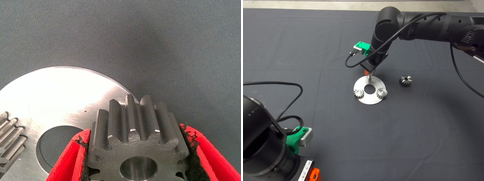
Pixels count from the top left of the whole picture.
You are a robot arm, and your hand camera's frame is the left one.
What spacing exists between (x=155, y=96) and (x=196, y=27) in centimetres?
5.5

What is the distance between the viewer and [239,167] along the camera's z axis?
16.2cm

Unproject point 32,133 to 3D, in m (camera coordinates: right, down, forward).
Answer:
(-0.065, 0.032, 0.143)

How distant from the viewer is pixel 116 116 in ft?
0.268

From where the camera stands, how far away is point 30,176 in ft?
0.516

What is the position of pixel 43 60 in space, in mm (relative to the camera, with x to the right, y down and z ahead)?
(-54, -21, 132)

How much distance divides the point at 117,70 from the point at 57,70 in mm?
40

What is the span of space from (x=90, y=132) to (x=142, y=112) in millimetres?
25

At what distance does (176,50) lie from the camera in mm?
129

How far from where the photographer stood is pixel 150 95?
0.461 ft

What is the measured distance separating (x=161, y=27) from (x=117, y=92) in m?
0.052

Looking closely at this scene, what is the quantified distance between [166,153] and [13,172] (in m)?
0.138

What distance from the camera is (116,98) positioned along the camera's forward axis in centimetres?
13.5

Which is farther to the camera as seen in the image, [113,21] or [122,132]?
[113,21]

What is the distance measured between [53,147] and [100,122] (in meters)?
0.089

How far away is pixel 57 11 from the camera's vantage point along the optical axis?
121mm

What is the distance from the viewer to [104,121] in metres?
0.086

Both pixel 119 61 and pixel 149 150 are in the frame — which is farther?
pixel 119 61

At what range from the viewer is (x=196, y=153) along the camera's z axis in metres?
0.074

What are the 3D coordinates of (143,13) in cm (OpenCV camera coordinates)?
(1.5, -4.9, 12.1)
